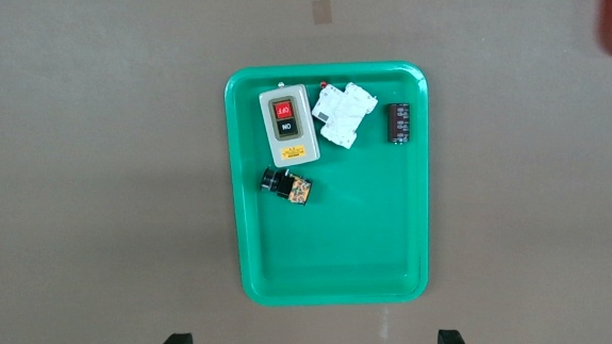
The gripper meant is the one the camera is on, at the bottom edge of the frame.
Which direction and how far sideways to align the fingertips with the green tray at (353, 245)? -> Right 2.4cm.
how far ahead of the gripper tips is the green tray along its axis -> 43.3cm.
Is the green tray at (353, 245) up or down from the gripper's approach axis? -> Down.
